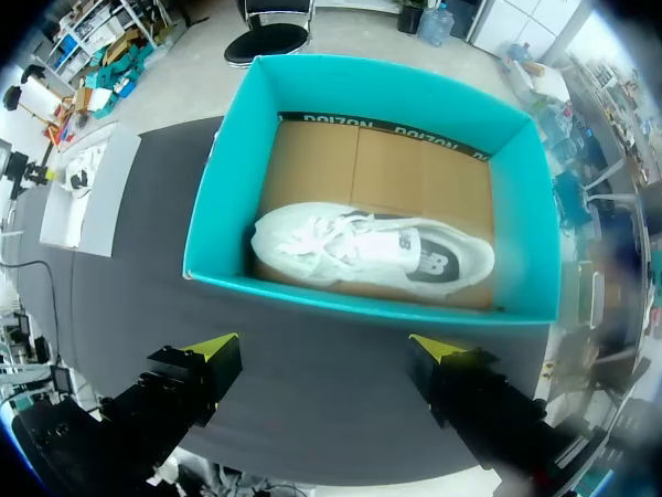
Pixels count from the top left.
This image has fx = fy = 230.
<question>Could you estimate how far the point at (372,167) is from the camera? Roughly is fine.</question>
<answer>0.35 metres</answer>
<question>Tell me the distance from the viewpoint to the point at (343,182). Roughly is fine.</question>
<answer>0.35 metres</answer>
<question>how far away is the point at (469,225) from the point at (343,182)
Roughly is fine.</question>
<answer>0.22 metres</answer>
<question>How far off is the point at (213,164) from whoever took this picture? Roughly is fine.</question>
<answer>0.20 metres</answer>
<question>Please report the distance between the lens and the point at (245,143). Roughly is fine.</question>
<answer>0.25 metres</answer>
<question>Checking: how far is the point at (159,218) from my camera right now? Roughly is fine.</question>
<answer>0.35 metres</answer>
